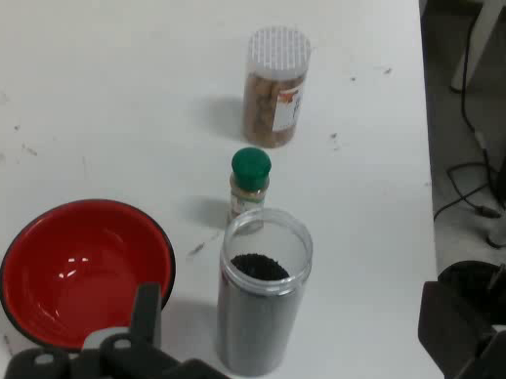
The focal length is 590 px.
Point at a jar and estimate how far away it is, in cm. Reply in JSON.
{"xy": [278, 49], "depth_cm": 59.2}
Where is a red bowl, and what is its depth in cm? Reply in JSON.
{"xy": [74, 268], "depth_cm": 58.6}
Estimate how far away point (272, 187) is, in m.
0.65
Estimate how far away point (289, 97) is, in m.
0.61
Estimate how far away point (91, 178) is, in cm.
65.9
